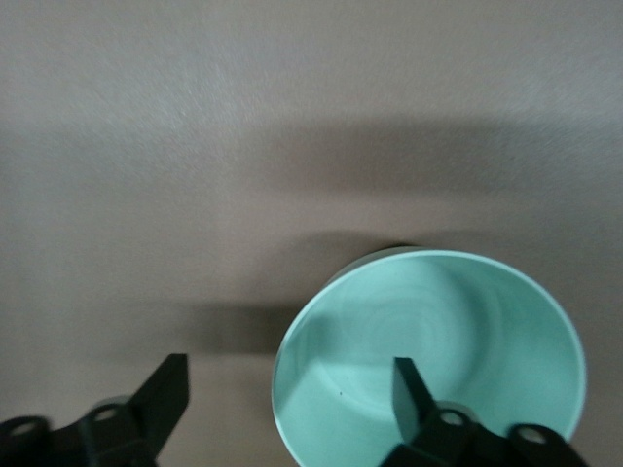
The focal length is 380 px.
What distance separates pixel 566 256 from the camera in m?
0.18

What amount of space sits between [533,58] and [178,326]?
202 millimetres

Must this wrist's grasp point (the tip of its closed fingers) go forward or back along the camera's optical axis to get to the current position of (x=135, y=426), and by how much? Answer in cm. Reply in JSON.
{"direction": "back", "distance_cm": 6.3}

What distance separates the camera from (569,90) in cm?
15.7

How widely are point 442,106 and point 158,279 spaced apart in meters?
0.15

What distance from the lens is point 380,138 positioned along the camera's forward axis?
164 mm

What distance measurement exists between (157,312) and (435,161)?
15.2cm

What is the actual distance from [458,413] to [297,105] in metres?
0.13

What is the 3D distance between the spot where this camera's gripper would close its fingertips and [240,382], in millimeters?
46

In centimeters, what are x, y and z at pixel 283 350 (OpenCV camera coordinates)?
(-1.3, 4.7, 15.5)

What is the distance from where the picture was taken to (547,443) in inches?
3.73

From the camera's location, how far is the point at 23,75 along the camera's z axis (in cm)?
16.1

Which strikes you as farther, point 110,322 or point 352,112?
point 110,322

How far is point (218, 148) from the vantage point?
167mm

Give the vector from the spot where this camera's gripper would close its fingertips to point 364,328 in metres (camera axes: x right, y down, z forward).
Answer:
(0.035, -0.017, 0.022)

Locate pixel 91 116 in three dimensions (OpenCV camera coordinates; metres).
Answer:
(-0.098, -0.054, 0.165)

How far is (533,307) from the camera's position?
15.5 cm

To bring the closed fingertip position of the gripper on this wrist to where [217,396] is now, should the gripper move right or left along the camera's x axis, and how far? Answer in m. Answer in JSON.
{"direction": "left", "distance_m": 0.041}

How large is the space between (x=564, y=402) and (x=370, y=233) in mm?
103

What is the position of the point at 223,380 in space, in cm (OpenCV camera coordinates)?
(-4.8, 7.5, 19.8)

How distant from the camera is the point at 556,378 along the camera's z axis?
15.2cm

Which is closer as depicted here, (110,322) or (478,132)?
(478,132)

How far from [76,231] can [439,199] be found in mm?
171

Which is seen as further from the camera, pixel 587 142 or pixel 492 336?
pixel 492 336

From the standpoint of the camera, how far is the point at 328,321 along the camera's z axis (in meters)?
0.19
